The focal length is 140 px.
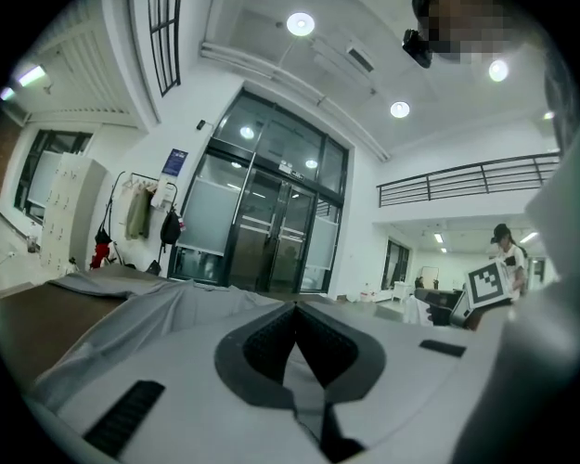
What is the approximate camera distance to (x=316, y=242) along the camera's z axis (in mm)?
3339

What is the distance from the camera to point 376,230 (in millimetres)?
3962

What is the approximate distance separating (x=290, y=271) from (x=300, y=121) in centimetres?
385.7

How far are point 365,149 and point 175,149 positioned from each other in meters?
4.975

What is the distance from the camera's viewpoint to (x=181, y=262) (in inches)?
83.24

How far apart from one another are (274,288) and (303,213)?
5.722 feet

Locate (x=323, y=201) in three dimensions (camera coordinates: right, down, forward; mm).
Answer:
(847, -768, 3470)

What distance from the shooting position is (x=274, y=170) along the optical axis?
273.3 centimetres

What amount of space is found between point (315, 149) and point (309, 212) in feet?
5.872

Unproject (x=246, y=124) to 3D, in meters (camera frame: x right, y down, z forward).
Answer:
(-0.967, -2.359, 2.585)

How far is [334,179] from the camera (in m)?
3.722

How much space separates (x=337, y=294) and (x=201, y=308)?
133.66 inches

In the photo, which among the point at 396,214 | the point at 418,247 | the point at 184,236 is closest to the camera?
the point at 184,236

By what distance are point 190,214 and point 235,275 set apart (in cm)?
135.6

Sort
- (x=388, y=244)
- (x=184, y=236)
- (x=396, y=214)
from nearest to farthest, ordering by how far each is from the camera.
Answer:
(x=184, y=236), (x=396, y=214), (x=388, y=244)

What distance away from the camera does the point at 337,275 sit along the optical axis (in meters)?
3.285

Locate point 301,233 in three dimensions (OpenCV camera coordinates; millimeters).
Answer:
(248, 32, 3108)

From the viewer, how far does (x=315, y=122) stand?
320.2 centimetres

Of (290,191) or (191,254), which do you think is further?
(290,191)

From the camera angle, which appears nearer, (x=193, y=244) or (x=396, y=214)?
(x=193, y=244)

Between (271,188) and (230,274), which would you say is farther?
(271,188)

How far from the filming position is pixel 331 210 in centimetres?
362.0

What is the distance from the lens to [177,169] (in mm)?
1762
